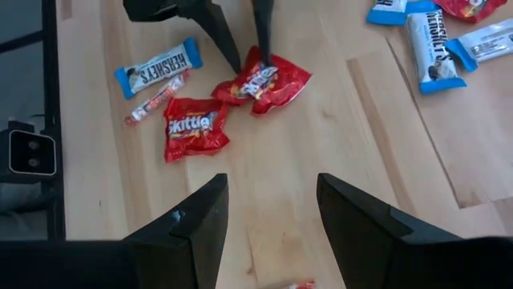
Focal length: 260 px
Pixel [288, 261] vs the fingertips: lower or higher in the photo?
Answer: In the photo, pixel [288, 261] appears lower than the fingertips.
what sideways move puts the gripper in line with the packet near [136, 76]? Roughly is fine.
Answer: From here, 0.14 m to the left.
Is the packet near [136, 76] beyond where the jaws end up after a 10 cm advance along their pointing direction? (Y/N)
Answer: Y
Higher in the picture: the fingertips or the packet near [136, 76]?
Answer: In the picture, the packet near [136, 76] appears higher than the fingertips.
